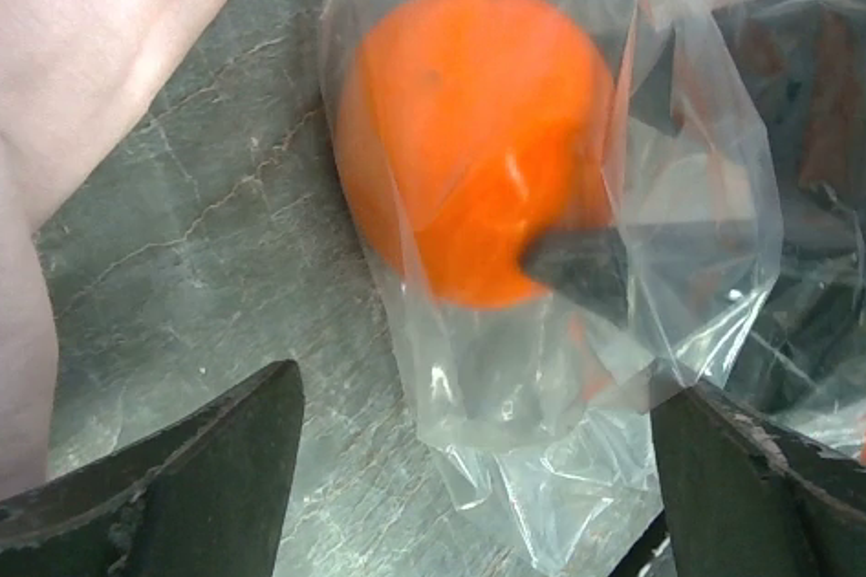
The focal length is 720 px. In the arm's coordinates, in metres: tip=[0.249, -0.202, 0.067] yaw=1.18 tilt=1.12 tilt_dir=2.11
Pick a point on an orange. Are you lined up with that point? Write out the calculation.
Orange: at (475, 108)
Going straight down, the gripper lands at: (296, 345)
Gap right in the picture ≈ 0.012 m
Gap up in the picture ≈ 0.057 m
Picture right, in the arm's axes = (cos(yaw), sin(yaw)) = (cos(1.18), sin(1.18)) = (0.381, 0.925)
Picture up, in the arm's axes = (-sin(yaw), cos(yaw)) = (-0.925, 0.381)
Move = gap right × picture right + gap up × picture up = 0.012 × (0.381, 0.925) + 0.057 × (-0.925, 0.381) = (-0.048, 0.033) m
Target = tip + move = (0.249, -0.202) + (-0.048, 0.033) = (0.201, -0.169) m
Distance to move = √((-0.048)² + 0.033²) = 0.058 m
Lined up (within 0.02 m)? 0.058 ≥ 0.02, so no
